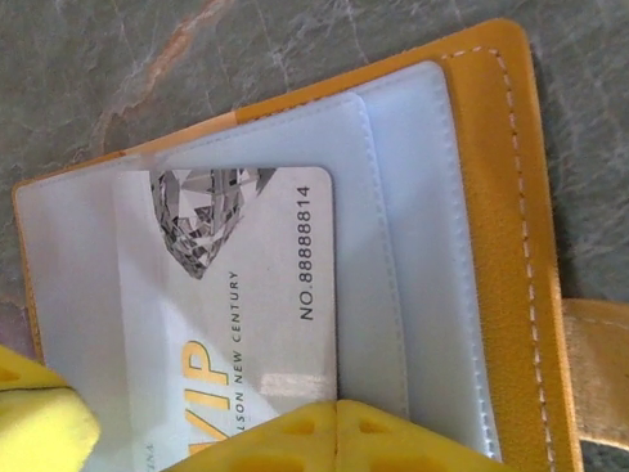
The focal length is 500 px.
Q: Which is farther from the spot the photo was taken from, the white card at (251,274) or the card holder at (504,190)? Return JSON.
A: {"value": "white card"}
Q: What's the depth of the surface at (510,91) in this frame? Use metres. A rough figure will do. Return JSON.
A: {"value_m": 0.07}
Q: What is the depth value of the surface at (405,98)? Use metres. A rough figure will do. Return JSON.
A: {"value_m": 0.08}
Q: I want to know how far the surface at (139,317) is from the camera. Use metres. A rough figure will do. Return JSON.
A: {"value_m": 0.13}
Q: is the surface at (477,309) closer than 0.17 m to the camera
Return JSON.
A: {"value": true}
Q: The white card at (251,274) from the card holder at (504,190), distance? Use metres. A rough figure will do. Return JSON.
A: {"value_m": 0.05}
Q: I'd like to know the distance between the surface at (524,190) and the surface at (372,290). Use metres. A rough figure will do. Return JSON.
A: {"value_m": 0.03}
